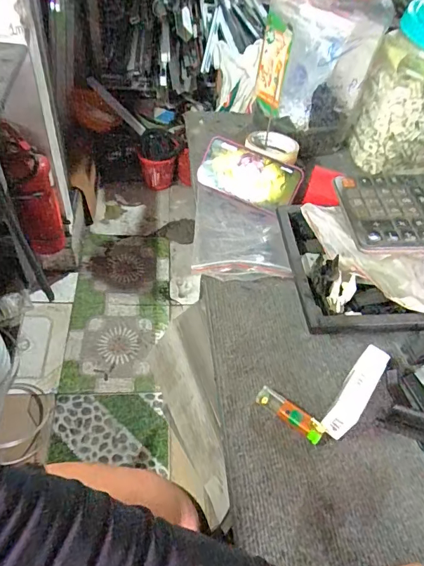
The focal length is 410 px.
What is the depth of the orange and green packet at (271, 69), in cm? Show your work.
Opposite edges: (281, 18), (264, 112)
True size ≈ 16.0 cm
Apparent size = √((281 - 264)² + (112 - 18)²) = 96 px
Depth = focal length · true size / apparent size = 410 · 16.0 / 96 = 68.3 cm
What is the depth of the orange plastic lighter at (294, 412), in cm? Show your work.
Opposite edges: (259, 391), (322, 438)
True size ≈ 8.4 cm
Apparent size = √((322 - 259)² + (438 - 391)²) = 79 px
Depth = focal length · true size / apparent size = 410 · 8.4 / 79 = 43.6 cm
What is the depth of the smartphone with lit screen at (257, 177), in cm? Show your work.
Opposite edges: (203, 157), (296, 194)
True size ≈ 15.8 cm
Apparent size = √((296 - 203)² + (194 - 157)²) = 100 px
Depth = focal length · true size / apparent size = 410 · 15.8 / 100 = 64.8 cm
